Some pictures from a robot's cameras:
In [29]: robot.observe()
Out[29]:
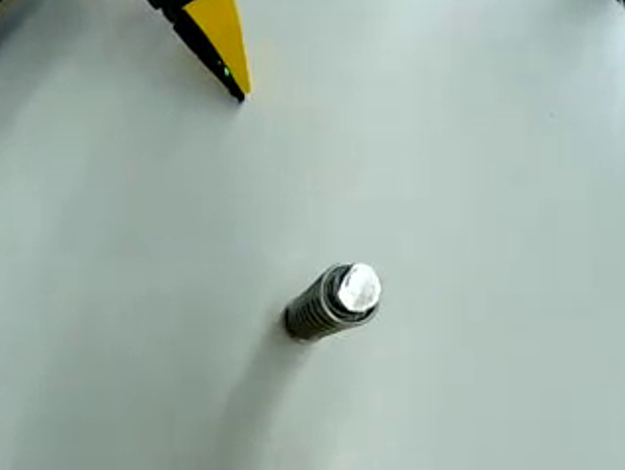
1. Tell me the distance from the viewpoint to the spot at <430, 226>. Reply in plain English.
The picture puts the spot at <430, 226> at a depth of 0.18m.
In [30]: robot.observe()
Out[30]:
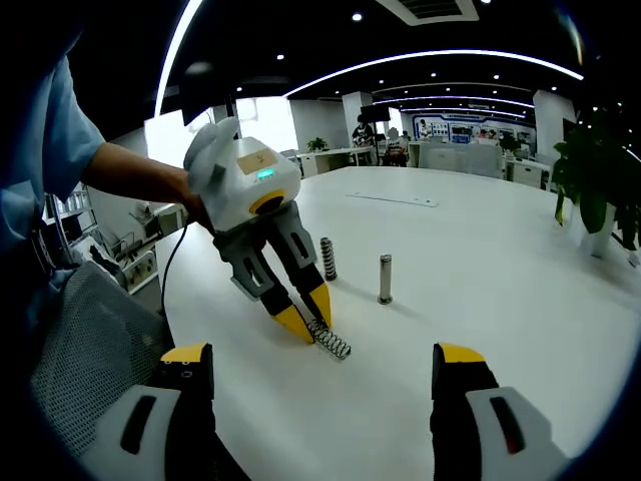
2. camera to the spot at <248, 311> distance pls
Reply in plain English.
From the lens, the spot at <248, 311> is about 0.25m away.
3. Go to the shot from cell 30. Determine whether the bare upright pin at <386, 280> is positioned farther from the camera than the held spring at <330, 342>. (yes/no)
yes
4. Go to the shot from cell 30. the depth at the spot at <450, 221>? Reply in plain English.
From the lens, the spot at <450, 221> is about 0.38m away.
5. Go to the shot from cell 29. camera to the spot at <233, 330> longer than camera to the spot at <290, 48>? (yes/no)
no
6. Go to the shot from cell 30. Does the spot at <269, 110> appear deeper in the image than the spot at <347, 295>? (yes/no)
yes
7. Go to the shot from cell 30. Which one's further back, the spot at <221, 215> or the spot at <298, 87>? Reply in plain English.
From the camera's viewpoint, the farther of the spot at <221, 215> and the spot at <298, 87> is the spot at <298, 87>.
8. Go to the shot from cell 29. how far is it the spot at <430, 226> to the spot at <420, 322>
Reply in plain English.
The distance of the spot at <430, 226> from the spot at <420, 322> is about 0.04m.
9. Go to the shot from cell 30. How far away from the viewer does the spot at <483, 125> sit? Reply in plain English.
The camera sees the spot at <483, 125> at a depth of 4.05m.
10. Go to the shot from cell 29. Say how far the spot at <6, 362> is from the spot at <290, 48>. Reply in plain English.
The spot at <6, 362> and the spot at <290, 48> are 0.19m apart.
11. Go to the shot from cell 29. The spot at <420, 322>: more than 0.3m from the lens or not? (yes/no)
no
